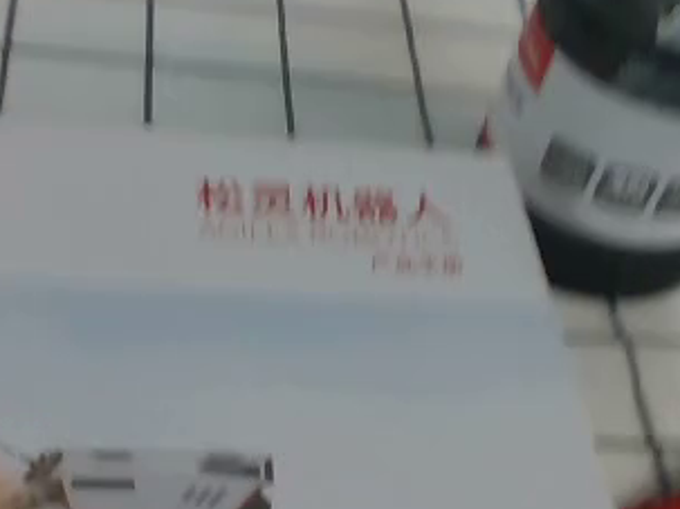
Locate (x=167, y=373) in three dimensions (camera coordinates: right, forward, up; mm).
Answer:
(-38, 298, -26)

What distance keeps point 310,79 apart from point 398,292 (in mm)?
176

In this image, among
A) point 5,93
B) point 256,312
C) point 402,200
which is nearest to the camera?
point 256,312

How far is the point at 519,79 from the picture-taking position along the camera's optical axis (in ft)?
1.35

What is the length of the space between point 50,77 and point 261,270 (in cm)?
17.1

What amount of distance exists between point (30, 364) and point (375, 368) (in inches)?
3.06

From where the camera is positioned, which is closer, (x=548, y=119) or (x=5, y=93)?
(x=548, y=119)

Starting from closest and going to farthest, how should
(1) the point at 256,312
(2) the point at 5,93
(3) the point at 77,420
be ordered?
(3) the point at 77,420 → (1) the point at 256,312 → (2) the point at 5,93

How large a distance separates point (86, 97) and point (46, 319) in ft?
0.56

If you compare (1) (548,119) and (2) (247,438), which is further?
(1) (548,119)

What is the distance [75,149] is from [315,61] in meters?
0.17

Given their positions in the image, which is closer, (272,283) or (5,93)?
(272,283)

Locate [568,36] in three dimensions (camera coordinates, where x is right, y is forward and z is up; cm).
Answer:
(6.2, 38.1, 5.9)

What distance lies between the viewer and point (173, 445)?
28.3 centimetres

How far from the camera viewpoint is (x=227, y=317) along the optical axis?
0.31 m

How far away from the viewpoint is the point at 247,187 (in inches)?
13.68

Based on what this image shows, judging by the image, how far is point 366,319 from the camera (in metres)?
0.32

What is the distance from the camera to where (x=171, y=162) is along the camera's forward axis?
34.9cm

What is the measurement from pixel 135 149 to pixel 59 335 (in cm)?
6.8

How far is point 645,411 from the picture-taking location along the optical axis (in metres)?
0.40

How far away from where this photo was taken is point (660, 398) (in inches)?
15.80

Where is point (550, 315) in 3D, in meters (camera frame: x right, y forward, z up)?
(0.051, 0.333, -0.015)

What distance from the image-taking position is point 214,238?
0.33m
